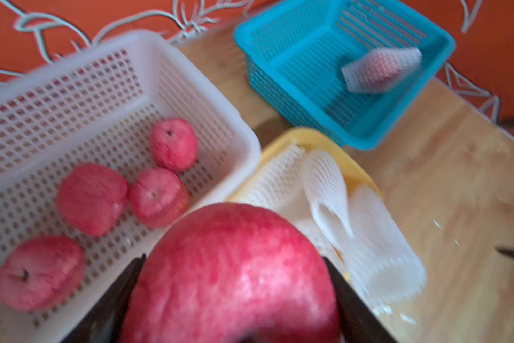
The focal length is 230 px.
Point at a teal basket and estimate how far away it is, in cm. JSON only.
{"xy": [340, 19], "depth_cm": 55.4}
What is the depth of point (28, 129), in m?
0.31
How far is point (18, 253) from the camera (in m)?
0.23
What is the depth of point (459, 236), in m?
0.36
